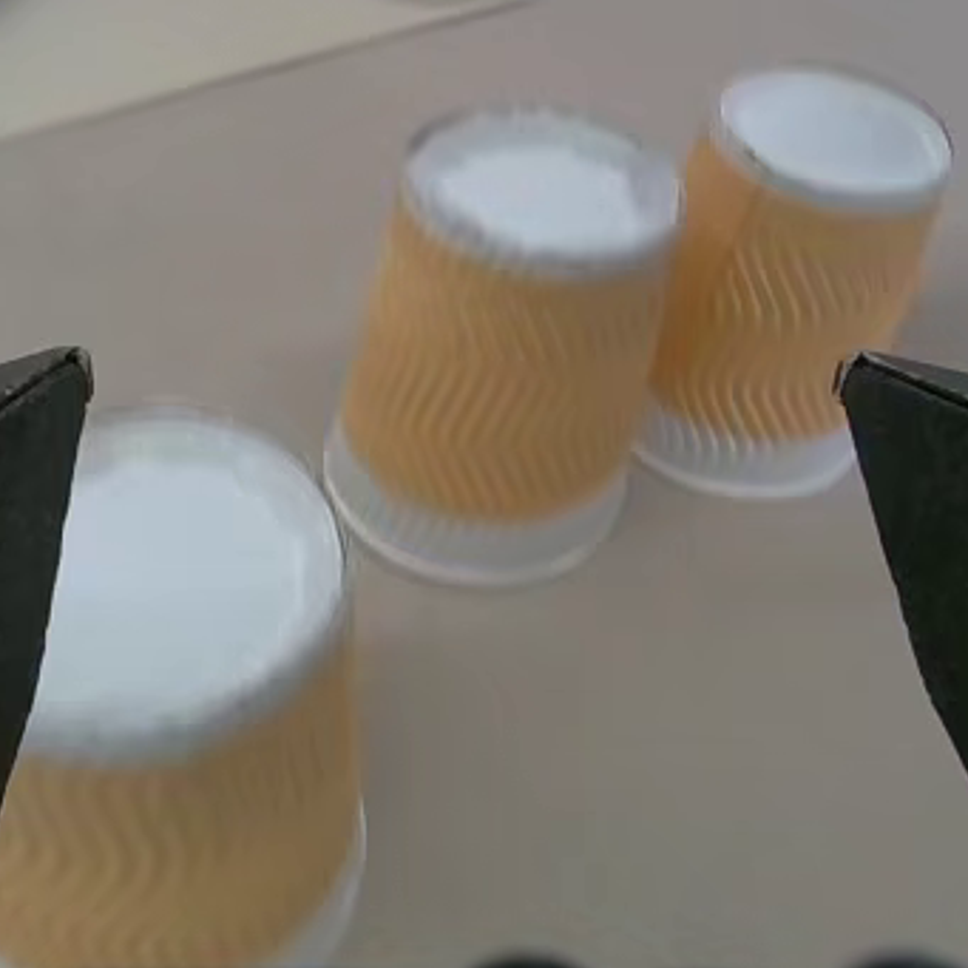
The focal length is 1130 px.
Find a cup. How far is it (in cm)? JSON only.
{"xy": [818, 166], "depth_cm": 23.1}
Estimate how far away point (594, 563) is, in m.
0.249
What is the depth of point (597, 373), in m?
0.218
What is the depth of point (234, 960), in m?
0.166
